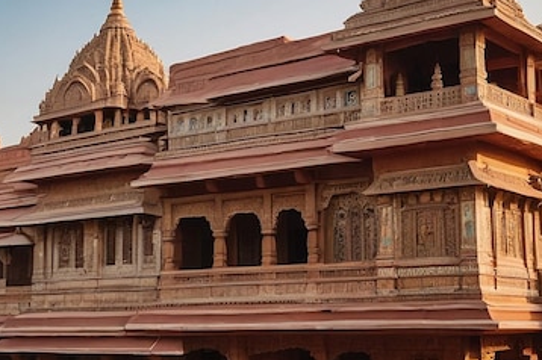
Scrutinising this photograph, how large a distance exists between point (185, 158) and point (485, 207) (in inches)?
286

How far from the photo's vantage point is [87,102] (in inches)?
1012

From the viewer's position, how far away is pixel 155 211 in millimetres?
22020

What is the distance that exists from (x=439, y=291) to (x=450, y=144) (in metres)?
2.69

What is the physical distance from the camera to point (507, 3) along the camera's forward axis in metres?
18.4

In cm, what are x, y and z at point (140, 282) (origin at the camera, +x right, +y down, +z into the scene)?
(-315, 246, 2229)

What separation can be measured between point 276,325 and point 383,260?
2396 mm

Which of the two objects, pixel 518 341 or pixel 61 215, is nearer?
pixel 518 341

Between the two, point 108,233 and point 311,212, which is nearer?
point 311,212

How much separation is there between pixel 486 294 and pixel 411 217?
2.13m

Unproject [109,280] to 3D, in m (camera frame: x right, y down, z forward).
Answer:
(-3.98, 2.49, 22.83)

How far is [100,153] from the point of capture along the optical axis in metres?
23.8

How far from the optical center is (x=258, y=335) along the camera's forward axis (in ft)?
61.9

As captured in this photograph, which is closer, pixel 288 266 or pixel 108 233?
pixel 288 266

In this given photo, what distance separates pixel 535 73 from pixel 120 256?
1052cm

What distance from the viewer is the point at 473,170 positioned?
17.1 meters

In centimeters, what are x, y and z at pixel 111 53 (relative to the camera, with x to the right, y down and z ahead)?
(-459, -364, 2668)

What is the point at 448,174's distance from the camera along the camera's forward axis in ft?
57.4

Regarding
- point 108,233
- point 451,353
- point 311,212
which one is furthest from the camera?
point 108,233

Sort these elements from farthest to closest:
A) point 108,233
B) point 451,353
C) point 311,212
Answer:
point 108,233 → point 311,212 → point 451,353

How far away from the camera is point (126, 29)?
90.5 ft

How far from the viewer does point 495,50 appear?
20076mm

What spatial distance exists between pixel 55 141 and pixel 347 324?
12000 millimetres
